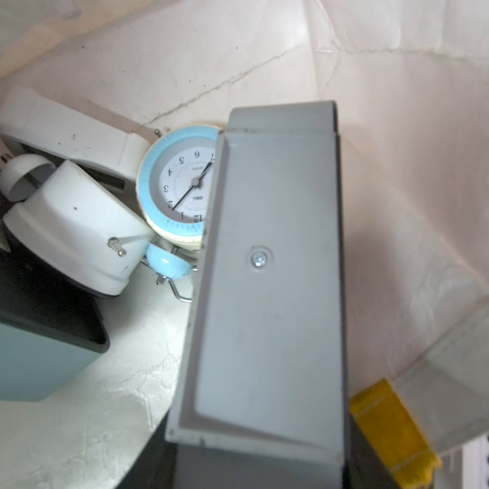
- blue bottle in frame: 0
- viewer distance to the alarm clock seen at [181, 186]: 19.1 cm
